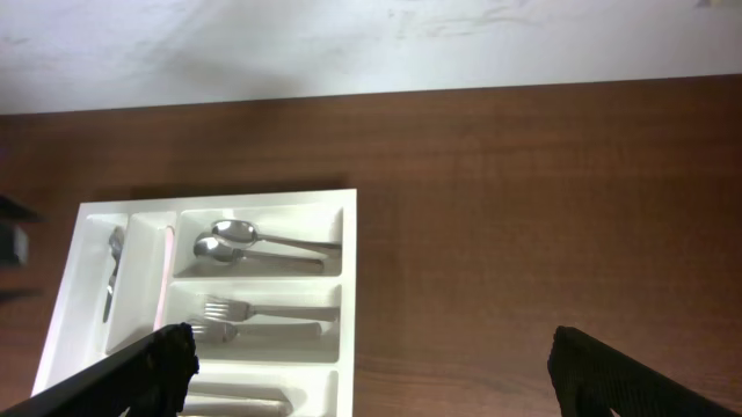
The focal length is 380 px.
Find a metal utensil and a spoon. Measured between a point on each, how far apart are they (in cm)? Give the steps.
Metal utensil: at (235, 233), depth ~ 54.2 cm
Spoon: at (225, 255), depth ~ 53.6 cm
Difference across the image ~ 3.4 cm
Depth difference = 54.2 - 53.6 = 0.6 cm
Straight-line distance = sqrt(difference across the image**2 + depth difference**2) = sqrt(3.4**2 + 0.6**2) = 3.5 cm
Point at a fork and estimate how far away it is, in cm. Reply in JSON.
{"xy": [212, 331], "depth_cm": 51.8}
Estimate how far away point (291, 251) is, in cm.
53.6
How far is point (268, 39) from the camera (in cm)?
50.9
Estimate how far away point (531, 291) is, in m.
0.47
